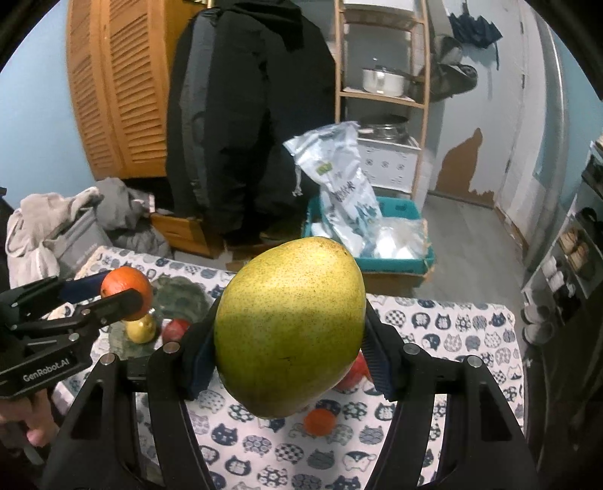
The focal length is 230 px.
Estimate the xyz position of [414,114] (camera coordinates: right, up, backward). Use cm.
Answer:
(51.6, 54.2, -76.8)

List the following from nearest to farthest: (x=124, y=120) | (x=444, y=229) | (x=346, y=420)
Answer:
1. (x=346, y=420)
2. (x=124, y=120)
3. (x=444, y=229)

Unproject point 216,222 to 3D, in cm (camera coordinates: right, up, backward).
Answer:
(-22.8, 6.3, -68.1)

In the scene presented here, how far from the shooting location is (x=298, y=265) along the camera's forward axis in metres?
0.08

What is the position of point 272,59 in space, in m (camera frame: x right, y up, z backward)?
(-0.051, 0.492, -0.476)

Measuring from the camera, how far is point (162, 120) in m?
0.63

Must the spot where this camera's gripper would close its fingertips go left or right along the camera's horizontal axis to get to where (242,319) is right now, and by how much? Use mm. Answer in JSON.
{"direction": "left", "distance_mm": 17}

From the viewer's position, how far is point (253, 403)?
7.2 cm

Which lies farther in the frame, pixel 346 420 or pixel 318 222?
pixel 318 222

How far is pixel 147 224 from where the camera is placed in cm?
97.2

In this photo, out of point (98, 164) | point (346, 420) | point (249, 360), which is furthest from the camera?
point (98, 164)

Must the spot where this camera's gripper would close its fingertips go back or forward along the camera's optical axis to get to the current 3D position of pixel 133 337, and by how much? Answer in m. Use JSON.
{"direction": "forward", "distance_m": 0.215}

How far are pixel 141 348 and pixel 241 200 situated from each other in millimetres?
485

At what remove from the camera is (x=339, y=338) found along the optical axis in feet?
0.24

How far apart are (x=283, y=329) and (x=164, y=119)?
831mm

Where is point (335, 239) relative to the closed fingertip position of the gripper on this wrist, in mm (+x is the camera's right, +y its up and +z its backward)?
(120, 47, -507)

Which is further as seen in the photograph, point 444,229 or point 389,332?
point 444,229

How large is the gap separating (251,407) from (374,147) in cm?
74.0

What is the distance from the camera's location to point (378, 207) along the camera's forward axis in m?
0.68

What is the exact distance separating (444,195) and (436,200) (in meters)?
0.12

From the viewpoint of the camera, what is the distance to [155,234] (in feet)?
3.23

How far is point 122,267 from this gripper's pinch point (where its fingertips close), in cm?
13.6

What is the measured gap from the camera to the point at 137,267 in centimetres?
51.6

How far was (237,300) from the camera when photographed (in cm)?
7.7

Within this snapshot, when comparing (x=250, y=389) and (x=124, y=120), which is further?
(x=124, y=120)

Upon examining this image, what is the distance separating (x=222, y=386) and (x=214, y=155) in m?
0.52

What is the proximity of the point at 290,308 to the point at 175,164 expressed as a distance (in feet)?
2.42
